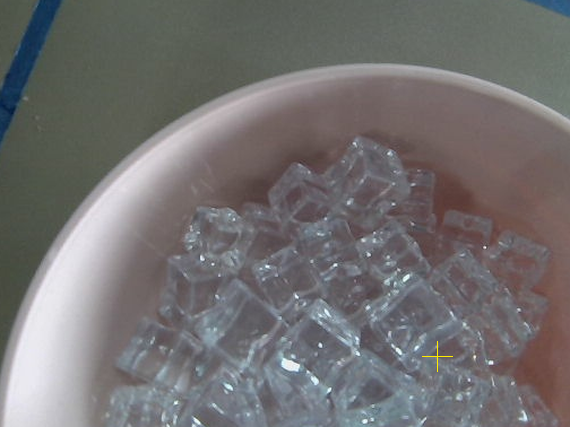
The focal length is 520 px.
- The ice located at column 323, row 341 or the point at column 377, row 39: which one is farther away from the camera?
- The point at column 377, row 39
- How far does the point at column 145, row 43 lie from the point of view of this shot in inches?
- 9.5 inches
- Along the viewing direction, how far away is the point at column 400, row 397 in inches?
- 7.1 inches
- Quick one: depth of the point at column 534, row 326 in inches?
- 7.6 inches
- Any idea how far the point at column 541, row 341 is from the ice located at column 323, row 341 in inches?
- 3.4 inches
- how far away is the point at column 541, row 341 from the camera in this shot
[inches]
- 7.8 inches
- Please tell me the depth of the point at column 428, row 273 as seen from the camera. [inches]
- 7.7 inches
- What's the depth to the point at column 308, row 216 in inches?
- 7.7 inches
